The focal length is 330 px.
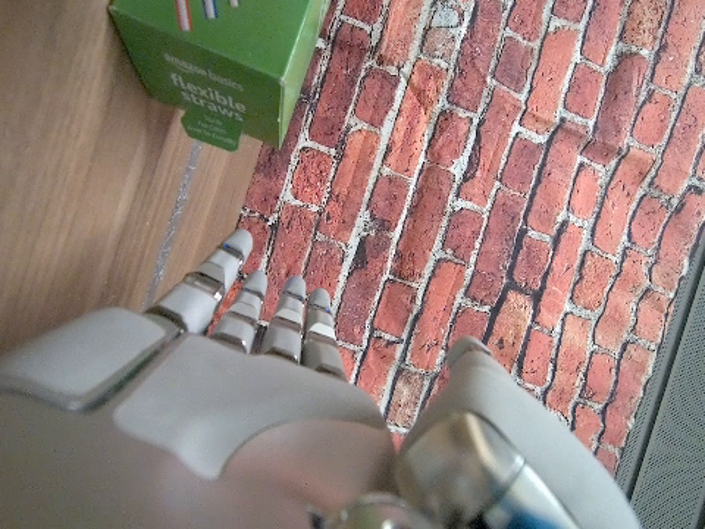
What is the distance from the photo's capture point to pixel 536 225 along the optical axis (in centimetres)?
62.5

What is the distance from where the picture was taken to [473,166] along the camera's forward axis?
601 millimetres

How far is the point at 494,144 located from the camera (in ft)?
1.986

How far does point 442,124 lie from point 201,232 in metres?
0.445

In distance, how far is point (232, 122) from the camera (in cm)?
17.8

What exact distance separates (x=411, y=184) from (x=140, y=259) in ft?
1.519

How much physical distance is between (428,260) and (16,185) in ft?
1.796

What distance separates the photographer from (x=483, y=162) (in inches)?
23.77

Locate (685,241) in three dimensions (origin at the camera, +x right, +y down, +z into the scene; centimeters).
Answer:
(63.2, -3.9, 68.1)

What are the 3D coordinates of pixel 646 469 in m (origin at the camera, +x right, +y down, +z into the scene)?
(1.044, 0.678, 1.235)

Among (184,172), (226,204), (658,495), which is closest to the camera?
(184,172)

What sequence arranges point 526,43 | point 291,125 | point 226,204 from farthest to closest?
point 526,43
point 291,125
point 226,204

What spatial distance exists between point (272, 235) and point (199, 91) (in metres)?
0.381

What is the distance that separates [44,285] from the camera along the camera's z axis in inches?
5.40

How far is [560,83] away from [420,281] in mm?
411

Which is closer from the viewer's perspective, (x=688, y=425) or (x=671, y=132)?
(x=671, y=132)

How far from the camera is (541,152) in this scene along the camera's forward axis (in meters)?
0.621

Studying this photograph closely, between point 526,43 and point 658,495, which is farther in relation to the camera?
point 658,495

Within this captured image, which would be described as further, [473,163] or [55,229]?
[473,163]

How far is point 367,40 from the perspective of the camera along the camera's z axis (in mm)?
562

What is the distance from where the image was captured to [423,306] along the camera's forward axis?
23.52 inches

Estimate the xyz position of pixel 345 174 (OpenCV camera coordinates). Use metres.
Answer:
(-0.014, -0.143, 0.566)

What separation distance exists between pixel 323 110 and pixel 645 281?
67.4 cm
